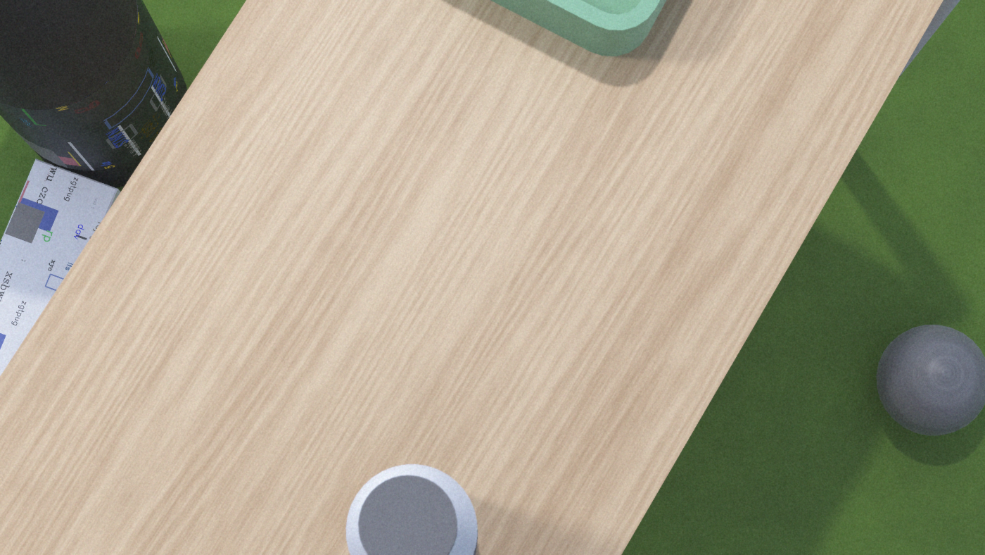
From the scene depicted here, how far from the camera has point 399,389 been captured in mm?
683

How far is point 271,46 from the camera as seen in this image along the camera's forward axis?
0.707 metres

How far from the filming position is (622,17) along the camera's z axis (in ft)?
2.220

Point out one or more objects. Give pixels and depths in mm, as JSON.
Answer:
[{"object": "ball", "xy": [932, 379], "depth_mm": 909}]

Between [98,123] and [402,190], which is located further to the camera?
[98,123]

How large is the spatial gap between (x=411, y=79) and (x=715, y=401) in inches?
12.95

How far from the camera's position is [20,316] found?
0.927 m

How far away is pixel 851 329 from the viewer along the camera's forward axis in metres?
0.970

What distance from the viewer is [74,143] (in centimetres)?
88.6

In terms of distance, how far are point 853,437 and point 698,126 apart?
31.3 centimetres

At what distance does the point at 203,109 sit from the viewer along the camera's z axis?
702 mm

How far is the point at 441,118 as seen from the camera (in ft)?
2.304

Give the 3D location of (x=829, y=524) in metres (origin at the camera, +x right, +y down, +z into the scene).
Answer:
(0.175, 0.128, 0.951)

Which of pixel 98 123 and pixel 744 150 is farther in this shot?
pixel 98 123

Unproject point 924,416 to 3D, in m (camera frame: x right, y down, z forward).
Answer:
(0.216, 0.070, 0.916)

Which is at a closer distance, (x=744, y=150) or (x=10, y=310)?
(x=744, y=150)

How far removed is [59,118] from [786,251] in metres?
0.351

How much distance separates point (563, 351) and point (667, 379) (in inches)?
1.59
